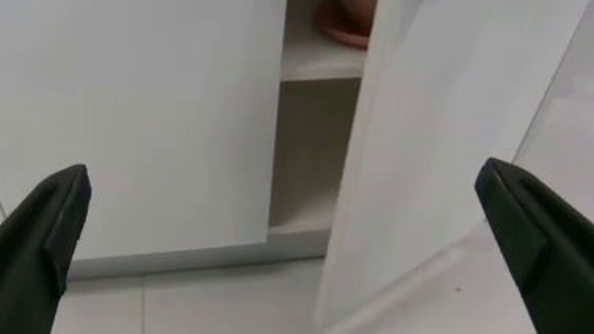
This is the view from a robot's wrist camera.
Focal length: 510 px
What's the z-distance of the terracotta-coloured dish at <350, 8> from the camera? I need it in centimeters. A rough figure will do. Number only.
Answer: 77
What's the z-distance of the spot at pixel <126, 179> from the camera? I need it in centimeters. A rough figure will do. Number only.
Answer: 70
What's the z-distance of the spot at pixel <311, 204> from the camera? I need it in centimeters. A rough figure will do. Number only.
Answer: 91
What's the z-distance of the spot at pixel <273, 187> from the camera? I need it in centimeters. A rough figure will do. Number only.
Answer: 93
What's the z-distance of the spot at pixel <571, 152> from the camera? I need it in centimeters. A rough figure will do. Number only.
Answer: 133
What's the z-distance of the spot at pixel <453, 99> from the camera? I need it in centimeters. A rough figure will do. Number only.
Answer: 64
